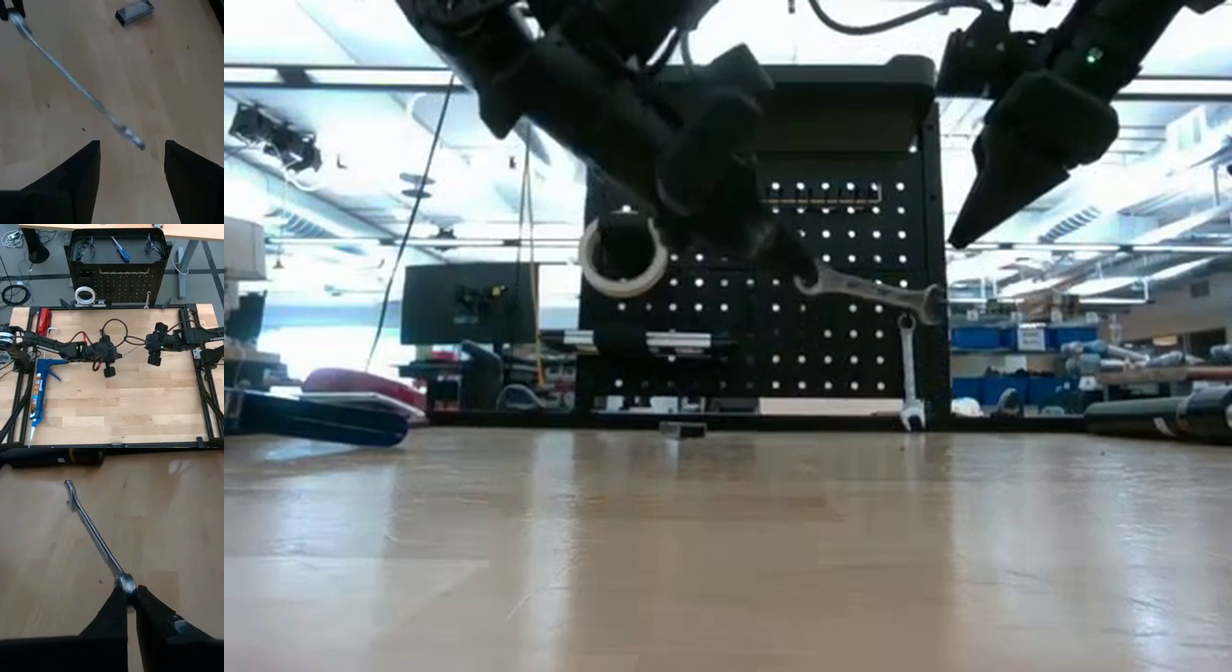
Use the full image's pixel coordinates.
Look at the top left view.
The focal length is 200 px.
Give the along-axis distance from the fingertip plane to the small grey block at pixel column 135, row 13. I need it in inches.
9.8
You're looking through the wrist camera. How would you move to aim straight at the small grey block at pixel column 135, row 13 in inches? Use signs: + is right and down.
1.0, -3.6
